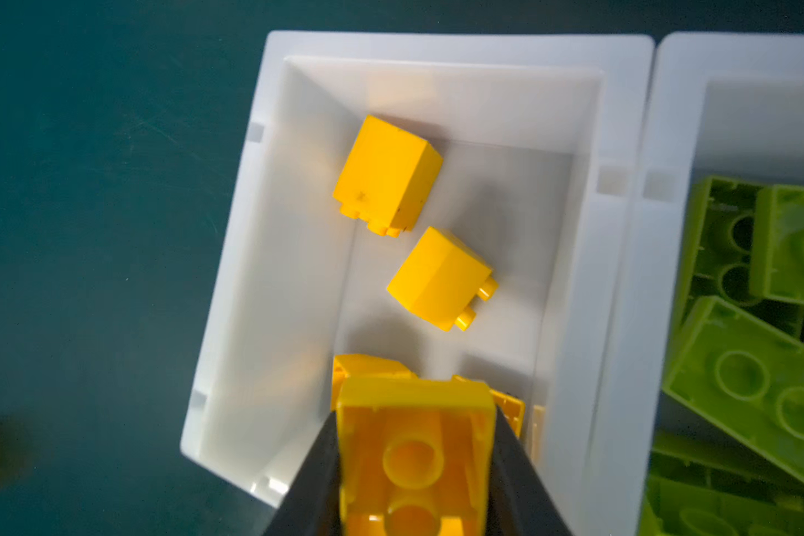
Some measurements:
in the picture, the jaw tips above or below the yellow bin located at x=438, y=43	below
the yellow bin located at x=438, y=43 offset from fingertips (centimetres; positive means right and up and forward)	(0.9, 8.4, 7.1)
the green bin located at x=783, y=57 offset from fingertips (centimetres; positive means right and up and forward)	(8.6, 8.2, 3.3)
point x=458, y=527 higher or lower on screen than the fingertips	lower
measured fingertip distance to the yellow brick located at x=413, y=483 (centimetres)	2.2
